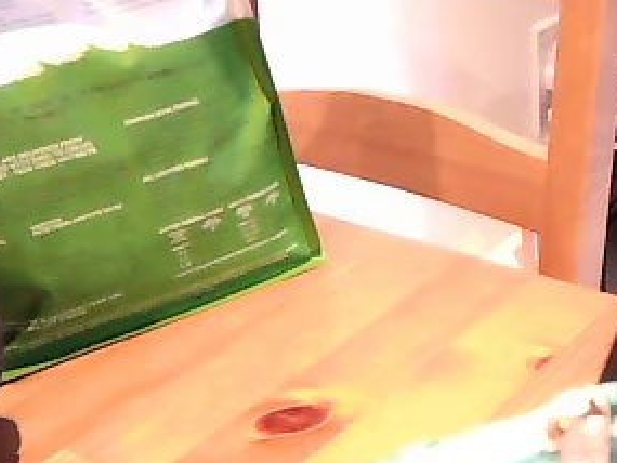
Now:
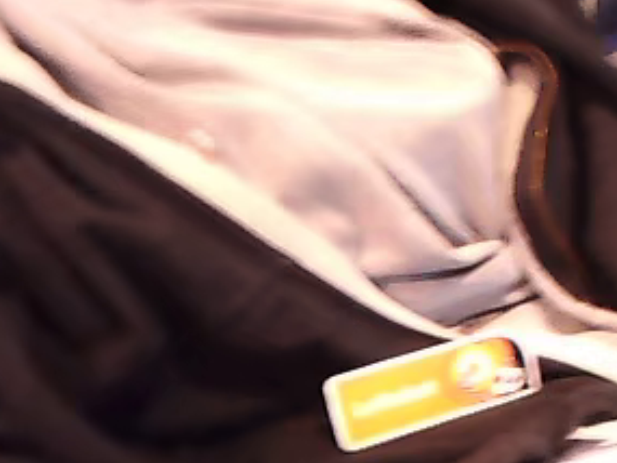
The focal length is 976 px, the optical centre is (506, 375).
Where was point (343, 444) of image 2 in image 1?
out of view
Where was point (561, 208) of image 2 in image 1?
out of view
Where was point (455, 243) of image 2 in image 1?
out of view
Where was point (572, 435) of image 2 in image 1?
out of view
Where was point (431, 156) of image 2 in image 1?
out of view
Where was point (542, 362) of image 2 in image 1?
out of view
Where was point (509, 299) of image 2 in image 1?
out of view
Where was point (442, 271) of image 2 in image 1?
out of view
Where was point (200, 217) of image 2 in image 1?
out of view
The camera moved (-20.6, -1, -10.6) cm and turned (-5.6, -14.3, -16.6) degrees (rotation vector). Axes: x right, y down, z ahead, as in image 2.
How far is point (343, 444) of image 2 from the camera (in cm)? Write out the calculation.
In image 1: out of view, so can't triangulate
Depth: about 43.7 cm
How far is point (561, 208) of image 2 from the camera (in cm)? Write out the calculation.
In image 1: out of view, so can't triangulate
Depth: about 49.3 cm
